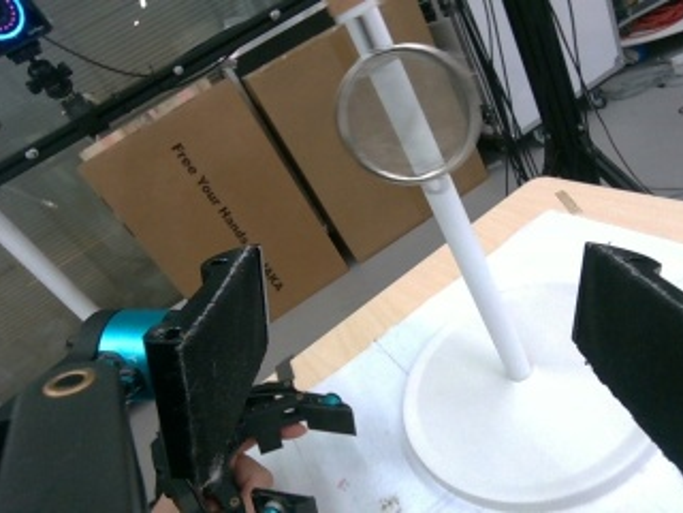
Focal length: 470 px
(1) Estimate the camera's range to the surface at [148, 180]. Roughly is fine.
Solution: 69 inches
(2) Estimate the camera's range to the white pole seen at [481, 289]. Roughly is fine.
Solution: 12 inches
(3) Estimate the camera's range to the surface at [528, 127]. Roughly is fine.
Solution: 79 inches
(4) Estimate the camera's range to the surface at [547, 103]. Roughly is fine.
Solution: 50 inches
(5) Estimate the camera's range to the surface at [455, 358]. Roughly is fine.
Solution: 16 inches
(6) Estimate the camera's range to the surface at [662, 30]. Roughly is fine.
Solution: 82 inches
